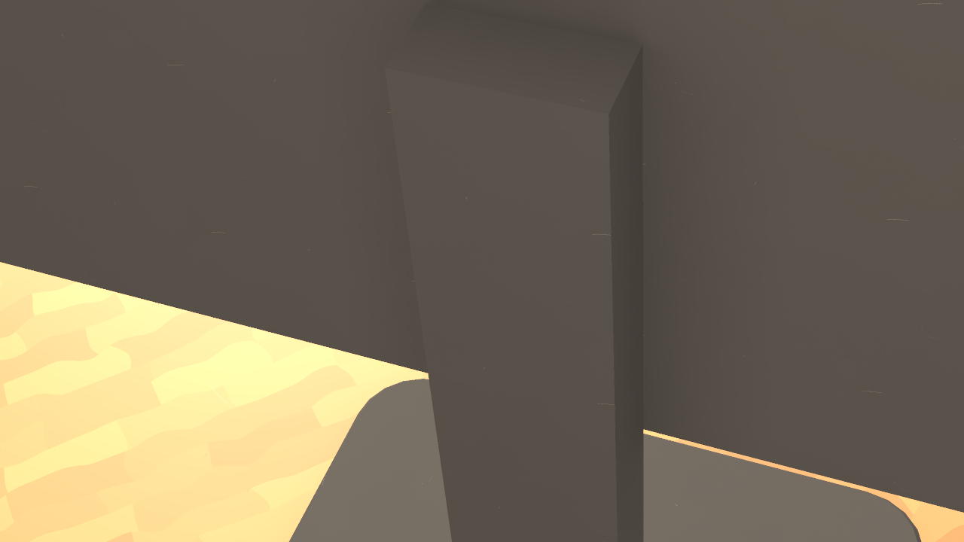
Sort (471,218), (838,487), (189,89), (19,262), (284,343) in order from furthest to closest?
(284,343) → (838,487) → (19,262) → (189,89) → (471,218)

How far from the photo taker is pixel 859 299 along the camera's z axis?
1.472ft

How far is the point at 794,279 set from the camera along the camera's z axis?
1.484 ft

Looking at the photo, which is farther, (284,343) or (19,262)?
(284,343)

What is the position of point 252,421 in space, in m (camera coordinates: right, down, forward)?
(-0.091, 0.060, 0.703)

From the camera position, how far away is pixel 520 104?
1.329 feet

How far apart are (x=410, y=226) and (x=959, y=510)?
0.577 ft

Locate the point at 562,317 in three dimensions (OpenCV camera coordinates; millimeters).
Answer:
(21, 12, 455)

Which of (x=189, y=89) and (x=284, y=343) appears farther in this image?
(x=284, y=343)

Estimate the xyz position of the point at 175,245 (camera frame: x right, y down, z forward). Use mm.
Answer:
(-94, -8, 543)

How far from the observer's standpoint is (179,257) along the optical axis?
547 mm

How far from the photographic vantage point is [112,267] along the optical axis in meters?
0.565

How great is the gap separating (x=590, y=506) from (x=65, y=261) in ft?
0.624

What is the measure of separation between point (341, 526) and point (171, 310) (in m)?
0.145

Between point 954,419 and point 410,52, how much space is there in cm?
17.6

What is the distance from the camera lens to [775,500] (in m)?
0.648

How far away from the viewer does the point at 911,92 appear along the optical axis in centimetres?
39.5

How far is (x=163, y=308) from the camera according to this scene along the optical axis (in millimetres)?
748

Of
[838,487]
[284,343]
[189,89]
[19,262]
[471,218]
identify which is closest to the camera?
[471,218]

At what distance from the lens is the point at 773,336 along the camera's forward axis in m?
0.471

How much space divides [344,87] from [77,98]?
0.302ft

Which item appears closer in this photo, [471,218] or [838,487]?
[471,218]

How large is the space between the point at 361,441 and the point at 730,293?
0.816ft
